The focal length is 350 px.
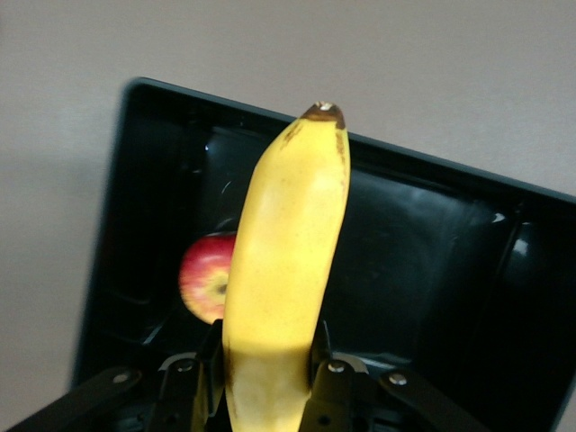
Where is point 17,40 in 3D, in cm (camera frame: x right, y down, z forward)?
(-23.0, -15.1, 29.2)

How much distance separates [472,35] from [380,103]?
90mm

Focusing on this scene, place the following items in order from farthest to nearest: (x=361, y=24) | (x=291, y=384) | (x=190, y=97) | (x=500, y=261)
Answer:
(x=500, y=261), (x=361, y=24), (x=190, y=97), (x=291, y=384)

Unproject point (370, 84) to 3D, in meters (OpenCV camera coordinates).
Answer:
(0.066, -0.113, 0.289)

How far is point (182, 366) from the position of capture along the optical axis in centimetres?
11.7

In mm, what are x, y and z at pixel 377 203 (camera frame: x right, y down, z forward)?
(75, -14, 304)

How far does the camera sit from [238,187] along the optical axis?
1.002 ft

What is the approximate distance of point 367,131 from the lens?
0.295 meters

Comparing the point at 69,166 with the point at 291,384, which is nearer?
the point at 291,384

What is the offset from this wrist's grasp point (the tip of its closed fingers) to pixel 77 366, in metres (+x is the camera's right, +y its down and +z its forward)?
(-0.133, 0.036, 0.067)

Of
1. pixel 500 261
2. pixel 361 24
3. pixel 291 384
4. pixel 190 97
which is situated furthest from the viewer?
pixel 500 261

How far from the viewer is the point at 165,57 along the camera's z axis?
0.291 meters

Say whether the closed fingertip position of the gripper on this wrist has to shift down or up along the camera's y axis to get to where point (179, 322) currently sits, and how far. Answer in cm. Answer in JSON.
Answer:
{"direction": "down", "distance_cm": 3.5}

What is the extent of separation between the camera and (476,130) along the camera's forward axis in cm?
29.3

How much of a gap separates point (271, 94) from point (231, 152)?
5.9 cm

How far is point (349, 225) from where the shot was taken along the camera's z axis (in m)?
0.308

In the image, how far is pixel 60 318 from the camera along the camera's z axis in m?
0.332

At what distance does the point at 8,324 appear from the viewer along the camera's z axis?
335 millimetres

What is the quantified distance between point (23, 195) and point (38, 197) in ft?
0.044

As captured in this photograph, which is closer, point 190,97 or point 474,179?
point 190,97

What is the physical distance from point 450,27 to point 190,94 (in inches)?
8.68

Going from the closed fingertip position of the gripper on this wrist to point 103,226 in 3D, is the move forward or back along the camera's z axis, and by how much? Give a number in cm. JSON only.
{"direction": "forward", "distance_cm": 5.4}

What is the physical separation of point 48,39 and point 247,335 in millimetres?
317

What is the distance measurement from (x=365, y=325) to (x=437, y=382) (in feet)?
0.301

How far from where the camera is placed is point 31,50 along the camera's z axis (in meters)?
0.293

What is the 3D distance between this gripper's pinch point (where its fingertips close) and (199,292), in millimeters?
105

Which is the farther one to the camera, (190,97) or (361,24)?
(361,24)
